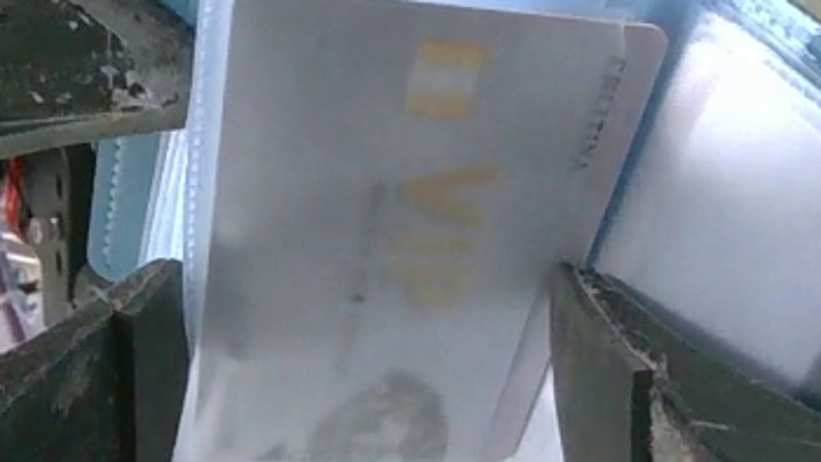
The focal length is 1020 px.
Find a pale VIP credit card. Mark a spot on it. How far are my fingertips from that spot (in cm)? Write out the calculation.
Where the fingertips would meet: at (370, 287), depth ≈ 14.9 cm
Pale VIP credit card: at (409, 158), depth ≈ 12.8 cm
Forward = object depth - fingertip depth = 12.8 - 14.9 = -2.1 cm
Right of the fingertips ≈ 0.6 cm
Down from the fingertips ≈ -1.9 cm
Total distance = sqrt(forward^2 + right^2 + down^2) = sqrt((-2.1)^2 + 0.6^2 + (-1.9)^2) = 2.9 cm
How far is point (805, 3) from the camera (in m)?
0.122
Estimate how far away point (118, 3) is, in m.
0.156
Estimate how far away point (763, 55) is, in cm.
11.6
